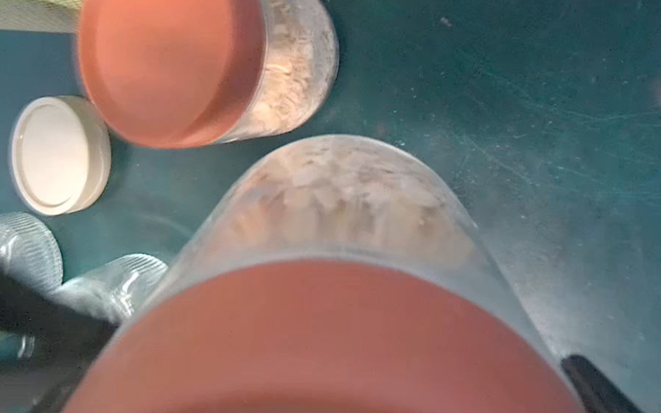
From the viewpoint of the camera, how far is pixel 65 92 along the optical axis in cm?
36.2

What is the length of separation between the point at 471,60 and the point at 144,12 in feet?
0.524

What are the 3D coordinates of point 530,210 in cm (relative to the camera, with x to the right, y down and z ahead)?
(9.8, 0.0, 25.2)

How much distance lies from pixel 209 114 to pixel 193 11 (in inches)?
1.48

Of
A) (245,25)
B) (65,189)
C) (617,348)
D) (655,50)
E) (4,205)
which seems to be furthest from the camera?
(4,205)

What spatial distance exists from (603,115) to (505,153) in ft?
0.152

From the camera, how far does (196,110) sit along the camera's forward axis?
18.8 centimetres

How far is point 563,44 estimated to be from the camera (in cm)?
23.2

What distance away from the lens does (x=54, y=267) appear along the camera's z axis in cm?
37.8

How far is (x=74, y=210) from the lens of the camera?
0.356 metres

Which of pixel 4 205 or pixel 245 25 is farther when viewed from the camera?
pixel 4 205

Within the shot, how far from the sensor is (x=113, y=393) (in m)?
0.067

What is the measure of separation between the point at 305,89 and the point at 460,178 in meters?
0.091

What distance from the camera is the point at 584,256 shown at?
24.7 cm

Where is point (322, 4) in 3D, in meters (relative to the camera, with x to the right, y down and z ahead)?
(-0.005, -0.111, 0.274)

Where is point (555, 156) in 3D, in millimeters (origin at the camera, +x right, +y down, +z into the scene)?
(108, -24, 243)

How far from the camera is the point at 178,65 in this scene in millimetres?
186

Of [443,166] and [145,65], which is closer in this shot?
[145,65]

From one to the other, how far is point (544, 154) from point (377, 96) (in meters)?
0.088

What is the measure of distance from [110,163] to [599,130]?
0.307m

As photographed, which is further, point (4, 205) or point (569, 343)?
point (4, 205)

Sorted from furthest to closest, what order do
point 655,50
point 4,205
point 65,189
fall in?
point 4,205 > point 65,189 > point 655,50

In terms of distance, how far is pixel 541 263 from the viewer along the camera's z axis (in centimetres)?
25.5
